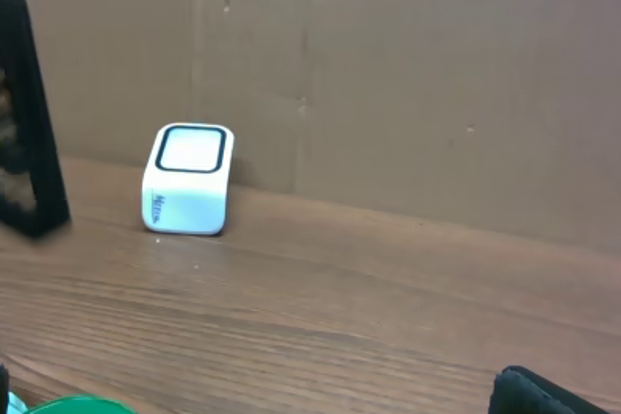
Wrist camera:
(1) If you had to point to where the scanner is, would you point right or left of centre?
Solution: Left.
(2) To move the scanner farther from the middle of the picture, which way would it have to go, right or left?
Solution: Left.
